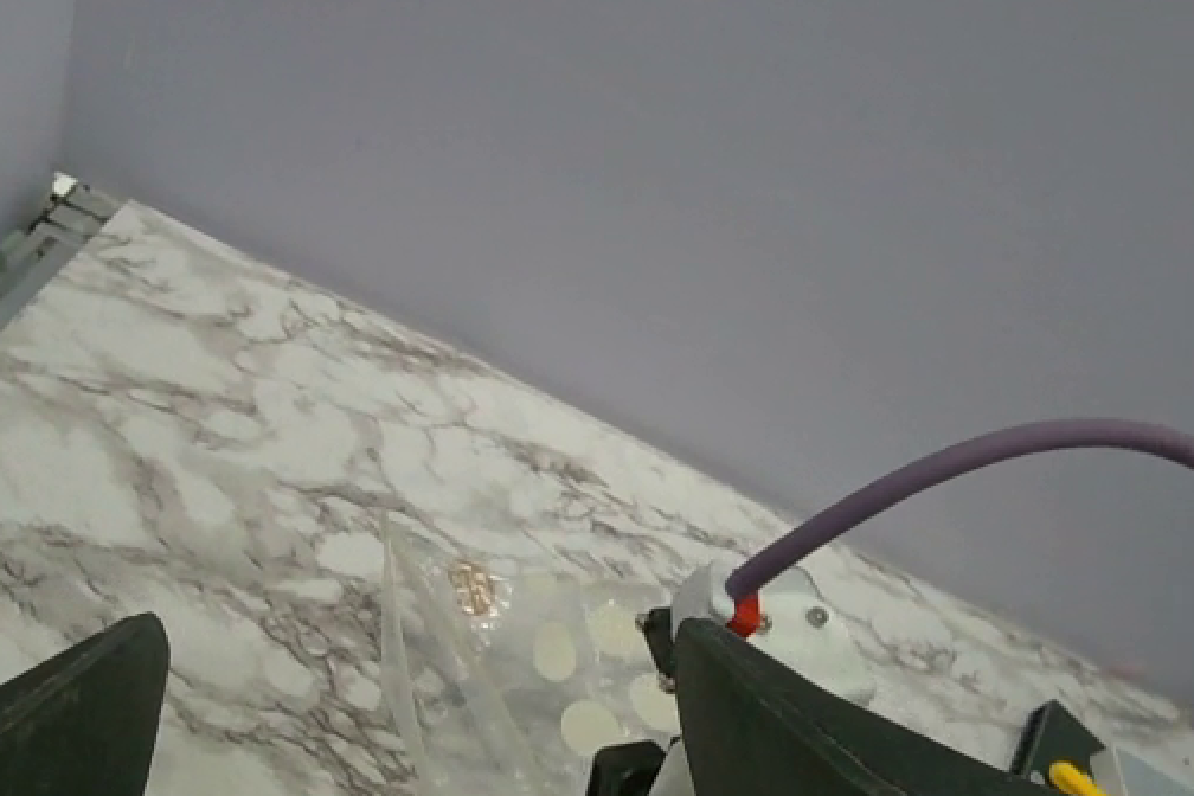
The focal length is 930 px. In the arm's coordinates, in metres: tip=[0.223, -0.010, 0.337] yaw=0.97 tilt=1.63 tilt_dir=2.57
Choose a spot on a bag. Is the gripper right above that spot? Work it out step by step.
Bag: pixel (501, 655)
Where the gripper would land: below the picture
Error right in the picture ≈ 0.181 m
Error up in the picture ≈ 0.258 m
Picture right, in the arm's axes = (cos(yaw), sin(yaw)) = (cos(0.97), sin(0.97)) = (0.565, 0.825)
Picture up, in the arm's axes = (-sin(yaw), cos(yaw)) = (-0.825, 0.565)
Move = error right × picture right + error up × picture up = 0.181 × (0.565, 0.825) + 0.258 × (-0.825, 0.565) = (-0.111, 0.295) m
Target = tip + move = (0.223, -0.010) + (-0.111, 0.295) = (0.112, 0.285) m
Distance to move = √((-0.111)² + 0.295²) = 0.315 m
Lined up (within 0.02 m)? 0.315 ≥ 0.02, so no
